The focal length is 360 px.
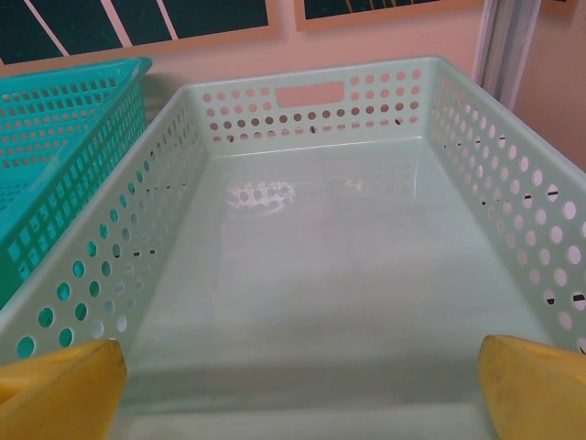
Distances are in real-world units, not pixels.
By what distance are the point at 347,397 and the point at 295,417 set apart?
0.028 meters

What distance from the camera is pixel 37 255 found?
17.8 centimetres

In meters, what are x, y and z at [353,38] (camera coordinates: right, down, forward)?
(0.072, -0.218, 0.425)

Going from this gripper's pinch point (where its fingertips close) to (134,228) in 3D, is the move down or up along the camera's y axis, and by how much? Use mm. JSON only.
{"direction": "up", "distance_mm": 31}

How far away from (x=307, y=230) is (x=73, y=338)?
0.172 metres

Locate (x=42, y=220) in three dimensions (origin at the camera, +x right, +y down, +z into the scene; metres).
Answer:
(-0.126, -0.002, 0.181)

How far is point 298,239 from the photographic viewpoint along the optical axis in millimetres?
280

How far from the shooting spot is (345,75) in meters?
0.352

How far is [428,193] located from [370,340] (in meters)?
0.152

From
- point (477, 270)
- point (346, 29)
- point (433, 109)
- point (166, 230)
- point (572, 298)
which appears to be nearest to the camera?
point (572, 298)

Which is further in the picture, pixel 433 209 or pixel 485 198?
pixel 433 209

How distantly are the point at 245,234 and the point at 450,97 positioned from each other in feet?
0.699

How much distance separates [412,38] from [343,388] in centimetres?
41.0

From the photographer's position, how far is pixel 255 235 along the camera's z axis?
28.9 centimetres

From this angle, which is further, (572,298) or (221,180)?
(221,180)

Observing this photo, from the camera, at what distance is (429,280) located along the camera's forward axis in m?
0.232

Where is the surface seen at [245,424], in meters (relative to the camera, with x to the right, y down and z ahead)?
(-0.023, 0.098, 0.176)

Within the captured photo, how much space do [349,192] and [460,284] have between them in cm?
12.7

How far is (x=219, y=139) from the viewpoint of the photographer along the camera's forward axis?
1.268 ft

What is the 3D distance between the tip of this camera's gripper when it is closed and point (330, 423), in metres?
0.101

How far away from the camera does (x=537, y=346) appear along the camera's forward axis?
0.083 metres

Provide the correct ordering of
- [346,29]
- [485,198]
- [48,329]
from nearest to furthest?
1. [48,329]
2. [485,198]
3. [346,29]

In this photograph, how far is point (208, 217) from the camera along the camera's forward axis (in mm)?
315

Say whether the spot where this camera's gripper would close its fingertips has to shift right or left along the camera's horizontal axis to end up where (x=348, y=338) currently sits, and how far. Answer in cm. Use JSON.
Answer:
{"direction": "right", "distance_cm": 3.0}

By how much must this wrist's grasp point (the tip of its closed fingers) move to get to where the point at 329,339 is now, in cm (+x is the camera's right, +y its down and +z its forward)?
(1.9, 3.2, 11.5)

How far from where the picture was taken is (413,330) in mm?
205

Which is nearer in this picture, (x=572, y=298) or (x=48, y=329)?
(x=48, y=329)
